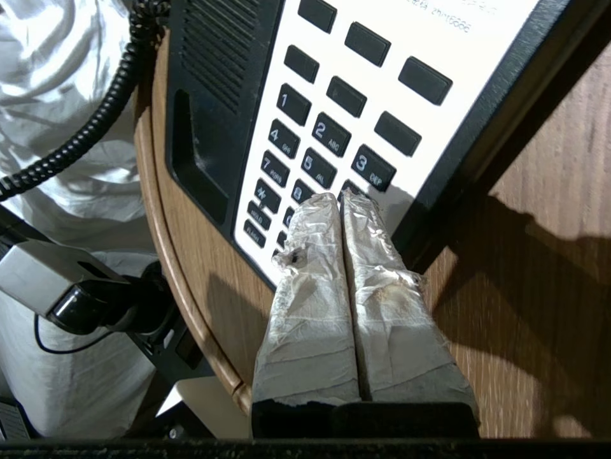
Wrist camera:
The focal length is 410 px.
Which is further off, the spot at [163, 206] or the spot at [265, 260]?
the spot at [163, 206]
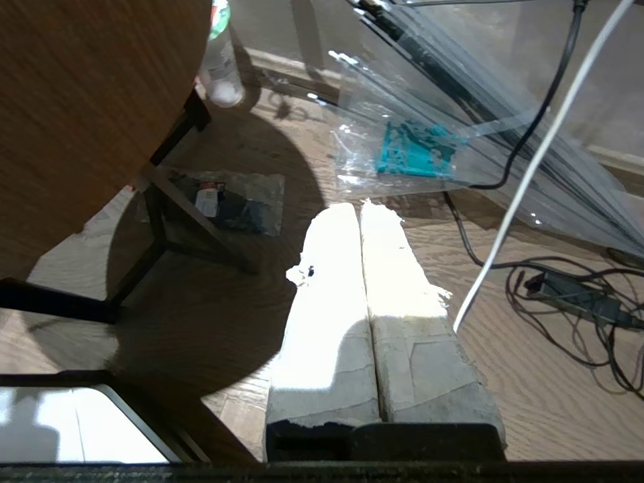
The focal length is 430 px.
Which is further off, the spot at [130, 40] or the spot at [265, 129]?
the spot at [265, 129]
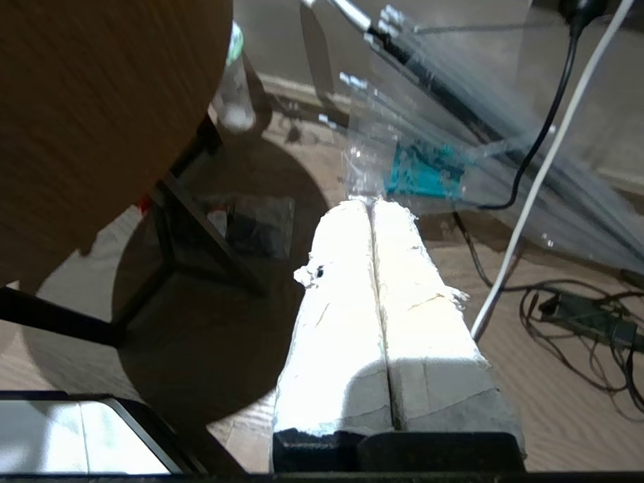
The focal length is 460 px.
Which is further off, the spot at [187, 96] or the spot at [297, 25]?
the spot at [297, 25]
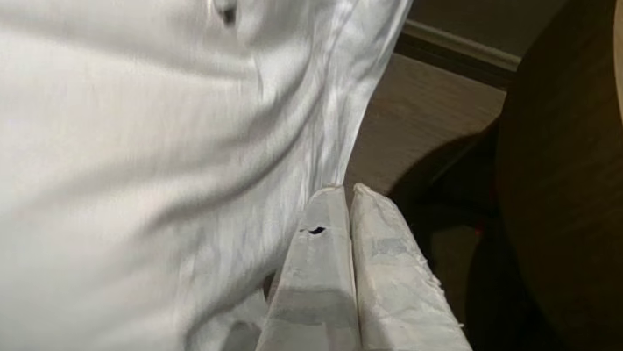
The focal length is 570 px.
Which is further off, the spot at [143, 187] or the spot at [622, 58]?
the spot at [622, 58]
